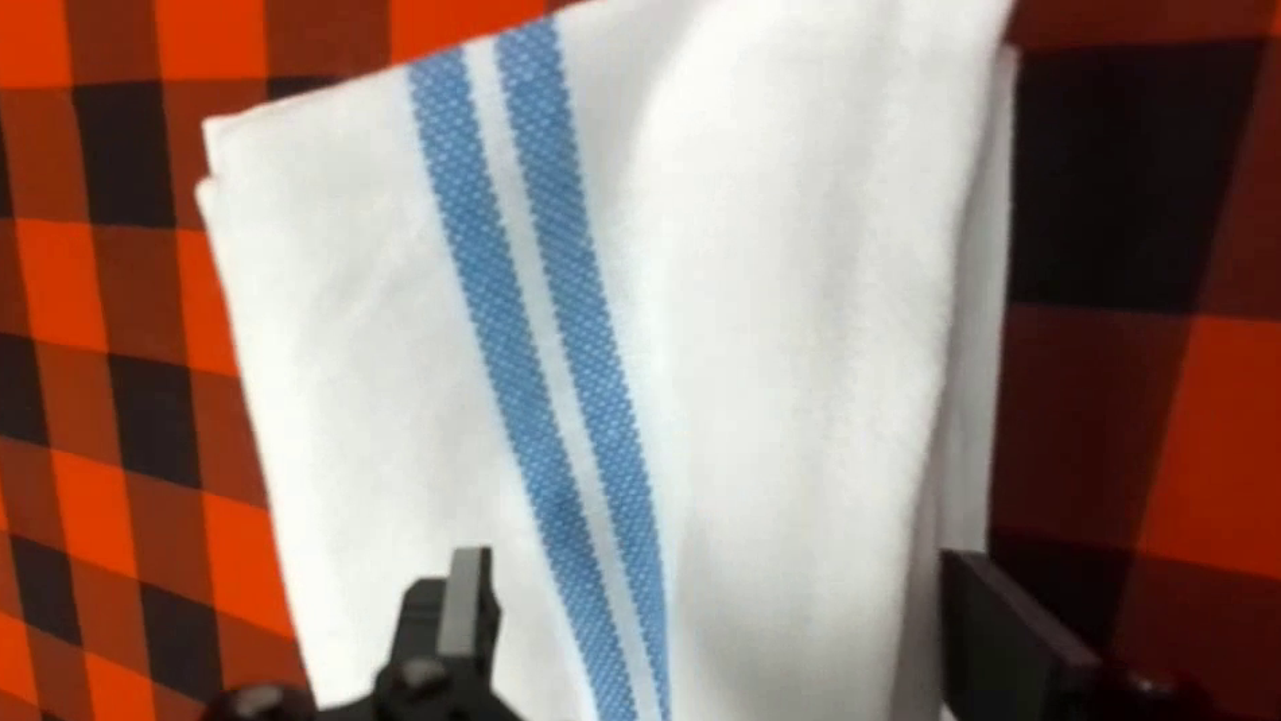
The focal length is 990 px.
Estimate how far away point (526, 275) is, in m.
0.185
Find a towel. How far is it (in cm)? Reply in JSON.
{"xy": [656, 392], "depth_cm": 18.2}
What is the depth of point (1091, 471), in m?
0.168
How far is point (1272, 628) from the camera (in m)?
0.160
